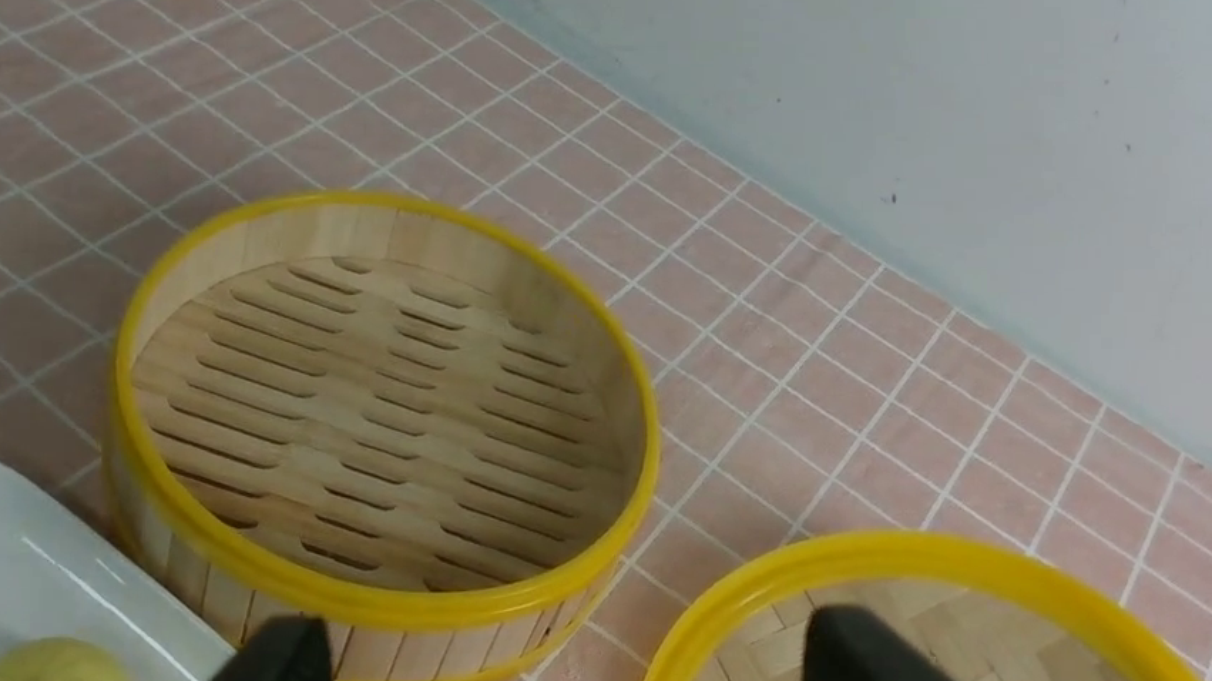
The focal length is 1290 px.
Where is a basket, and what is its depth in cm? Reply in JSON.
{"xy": [371, 604], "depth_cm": 45.0}
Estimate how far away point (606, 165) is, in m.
0.762
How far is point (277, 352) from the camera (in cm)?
56.7
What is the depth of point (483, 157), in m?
0.739
